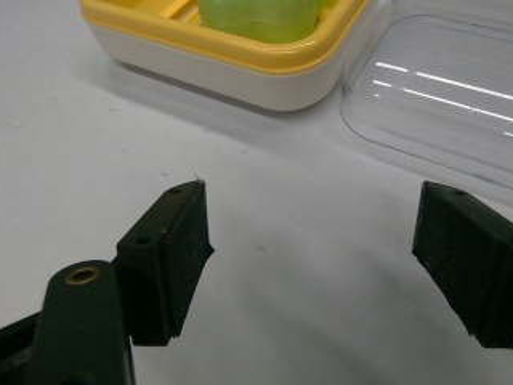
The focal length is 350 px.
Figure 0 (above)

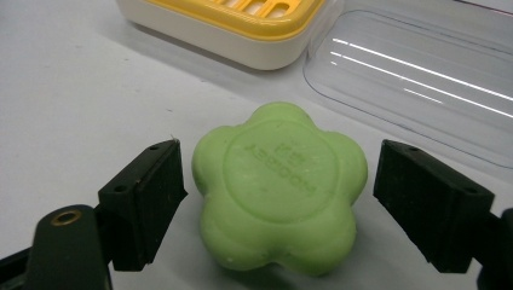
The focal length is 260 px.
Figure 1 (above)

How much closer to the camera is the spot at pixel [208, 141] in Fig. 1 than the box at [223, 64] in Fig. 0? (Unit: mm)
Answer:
45 mm
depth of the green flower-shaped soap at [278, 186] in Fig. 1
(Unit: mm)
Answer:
85 mm
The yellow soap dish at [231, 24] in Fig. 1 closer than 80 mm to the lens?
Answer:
no
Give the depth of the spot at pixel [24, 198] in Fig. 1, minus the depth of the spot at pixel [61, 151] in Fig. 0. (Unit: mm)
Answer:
-49 mm
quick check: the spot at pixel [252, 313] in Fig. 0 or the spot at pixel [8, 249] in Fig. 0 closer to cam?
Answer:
the spot at pixel [252, 313] in Fig. 0
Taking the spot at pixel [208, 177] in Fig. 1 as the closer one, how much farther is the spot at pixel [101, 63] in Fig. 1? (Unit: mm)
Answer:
74 mm
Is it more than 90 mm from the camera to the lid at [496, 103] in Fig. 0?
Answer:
yes
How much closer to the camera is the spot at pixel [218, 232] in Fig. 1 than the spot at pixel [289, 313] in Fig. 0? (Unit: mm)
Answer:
30 mm
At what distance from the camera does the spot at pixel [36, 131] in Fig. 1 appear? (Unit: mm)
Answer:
137 mm
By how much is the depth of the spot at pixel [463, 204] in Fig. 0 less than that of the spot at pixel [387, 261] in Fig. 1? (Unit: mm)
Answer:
28 mm
